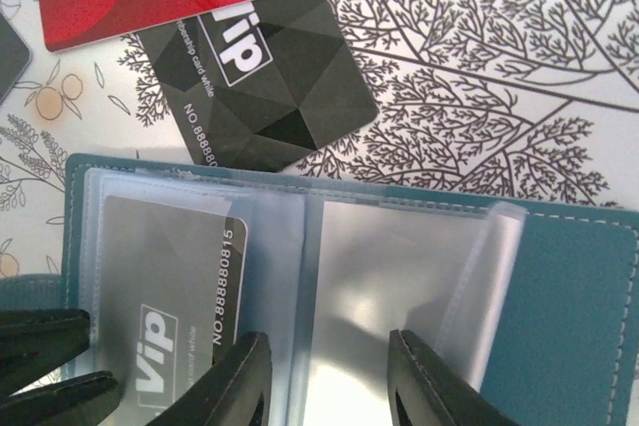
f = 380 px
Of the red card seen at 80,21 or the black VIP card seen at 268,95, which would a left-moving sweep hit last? the red card
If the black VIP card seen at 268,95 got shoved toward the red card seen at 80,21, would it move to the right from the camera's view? no
